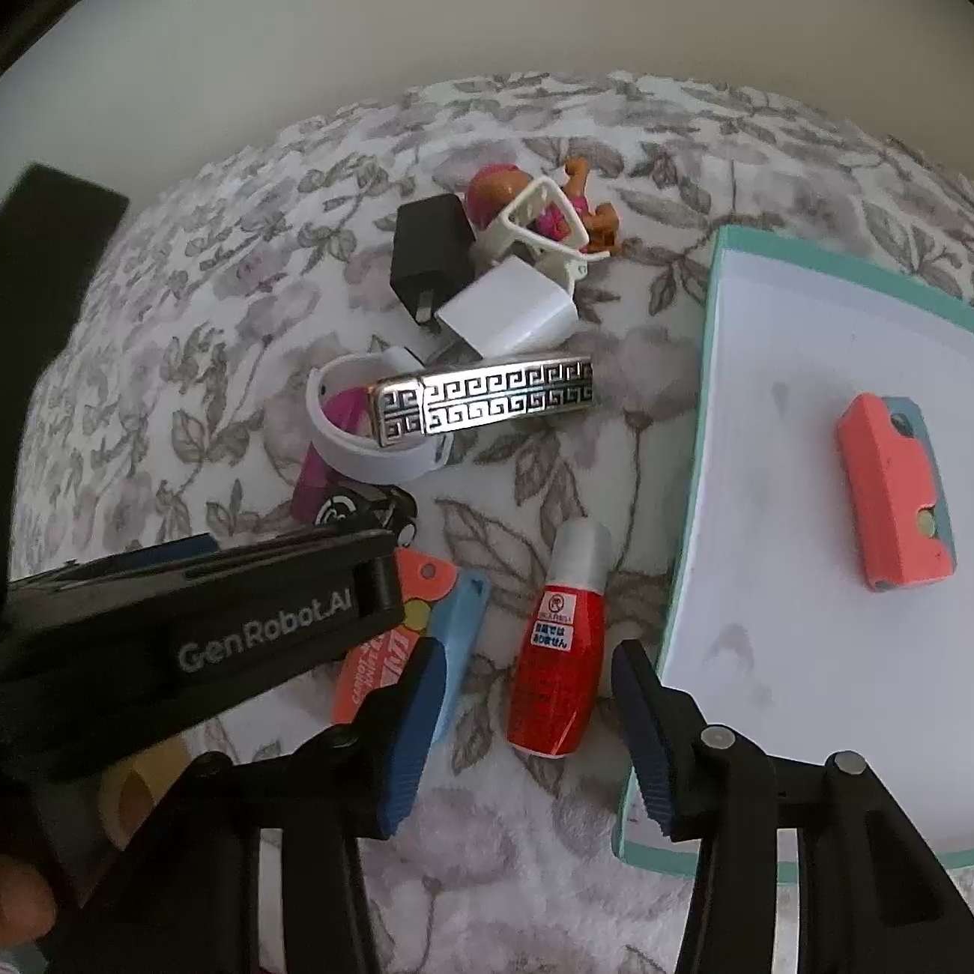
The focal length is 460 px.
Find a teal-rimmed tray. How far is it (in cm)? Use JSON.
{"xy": [696, 480], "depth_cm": 12.5}
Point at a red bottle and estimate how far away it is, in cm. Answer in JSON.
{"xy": [557, 660], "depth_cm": 13.1}
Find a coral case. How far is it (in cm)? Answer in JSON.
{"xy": [891, 495], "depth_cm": 11.5}
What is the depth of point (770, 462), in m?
0.15
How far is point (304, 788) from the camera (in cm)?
6.2
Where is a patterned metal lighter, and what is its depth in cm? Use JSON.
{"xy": [486, 405], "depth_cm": 14.8}
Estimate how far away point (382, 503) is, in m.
0.16
